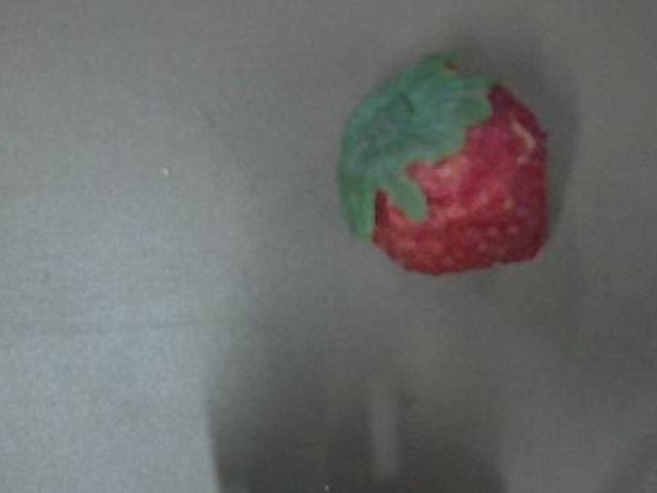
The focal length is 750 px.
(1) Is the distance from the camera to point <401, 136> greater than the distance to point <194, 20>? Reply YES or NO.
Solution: NO
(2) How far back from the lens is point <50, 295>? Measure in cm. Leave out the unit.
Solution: 13.9
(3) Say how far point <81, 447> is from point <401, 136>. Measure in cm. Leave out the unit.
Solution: 8.8
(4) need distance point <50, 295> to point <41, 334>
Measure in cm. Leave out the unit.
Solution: 0.8
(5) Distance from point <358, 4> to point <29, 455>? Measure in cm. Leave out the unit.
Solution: 10.4
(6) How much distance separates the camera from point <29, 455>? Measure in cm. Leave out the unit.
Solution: 14.4
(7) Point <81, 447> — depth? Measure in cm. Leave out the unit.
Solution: 14.4
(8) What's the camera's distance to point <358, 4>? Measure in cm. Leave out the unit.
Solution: 12.7
